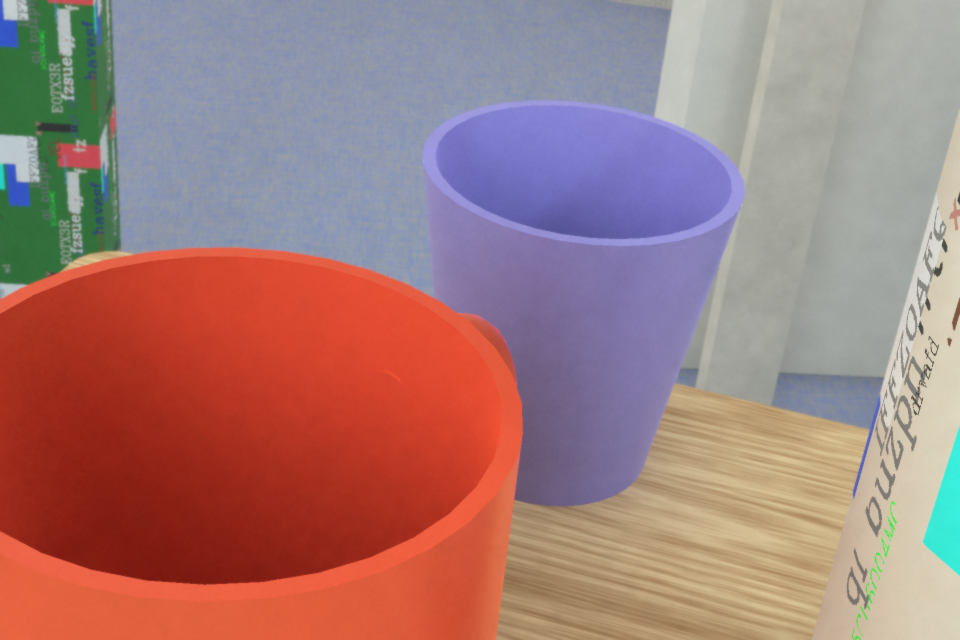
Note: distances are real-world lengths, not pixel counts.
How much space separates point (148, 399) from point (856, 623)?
0.13 meters

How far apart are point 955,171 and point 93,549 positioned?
0.530 ft

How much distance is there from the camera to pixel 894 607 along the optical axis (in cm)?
23.8

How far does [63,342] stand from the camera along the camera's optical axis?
0.25 metres

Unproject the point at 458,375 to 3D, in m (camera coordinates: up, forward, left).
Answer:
(-0.009, 0.243, 0.003)

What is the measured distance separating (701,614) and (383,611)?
0.536 ft

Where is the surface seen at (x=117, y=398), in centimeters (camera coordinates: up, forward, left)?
(-1.4, 26.0, 6.2)

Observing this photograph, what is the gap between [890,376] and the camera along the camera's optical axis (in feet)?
0.79

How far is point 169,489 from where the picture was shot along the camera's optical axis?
276mm

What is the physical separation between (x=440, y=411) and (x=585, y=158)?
5.90 inches

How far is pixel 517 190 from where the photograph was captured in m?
0.39

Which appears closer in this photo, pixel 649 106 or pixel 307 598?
pixel 307 598

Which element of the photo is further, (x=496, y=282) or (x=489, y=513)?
(x=496, y=282)

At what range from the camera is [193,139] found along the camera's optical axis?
2550 mm

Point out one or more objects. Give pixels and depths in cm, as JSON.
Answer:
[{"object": "mug", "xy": [251, 454], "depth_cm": 27.5}]

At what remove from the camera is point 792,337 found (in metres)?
2.06

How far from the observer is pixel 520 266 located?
0.33 m

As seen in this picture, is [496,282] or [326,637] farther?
[496,282]
